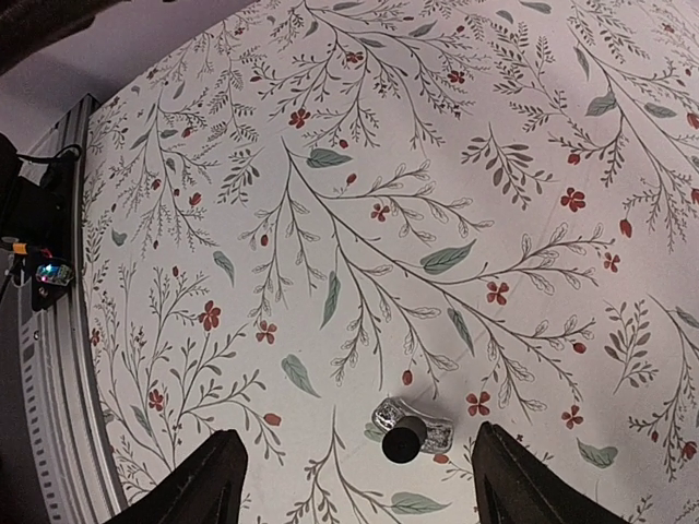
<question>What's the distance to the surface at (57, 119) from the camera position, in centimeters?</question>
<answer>about 42.0 centimeters</answer>
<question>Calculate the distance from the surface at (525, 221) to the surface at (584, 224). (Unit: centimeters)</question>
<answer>about 3.9 centimeters</answer>
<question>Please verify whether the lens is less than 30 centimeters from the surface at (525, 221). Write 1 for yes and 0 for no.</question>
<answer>1</answer>
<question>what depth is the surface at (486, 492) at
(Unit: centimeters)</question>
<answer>about 7.9 centimeters</answer>
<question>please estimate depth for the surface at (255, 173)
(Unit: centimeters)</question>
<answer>about 26.8 centimeters</answer>
